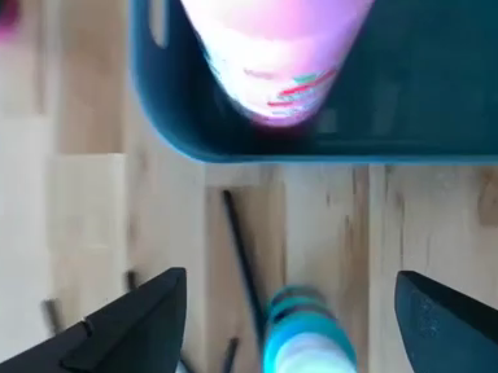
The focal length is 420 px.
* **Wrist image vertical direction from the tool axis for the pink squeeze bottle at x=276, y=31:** Up.
